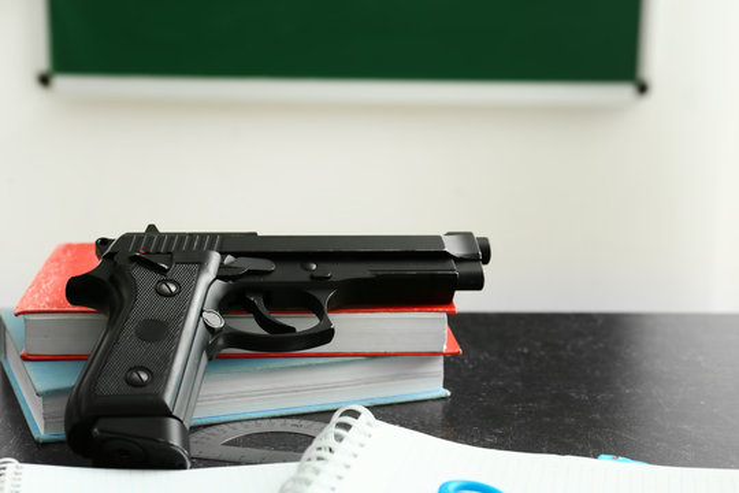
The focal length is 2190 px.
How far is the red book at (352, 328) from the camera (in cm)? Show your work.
Opposite edges: (13, 308), (454, 305)
Actual size ≈ 22.6 cm
Size in the image = √((454 - 13)² + (308 - 305)²) = 441 px
Depth = focal length × actual size / size in the image = 2190 × 22.6 / 441 = 112.2 cm
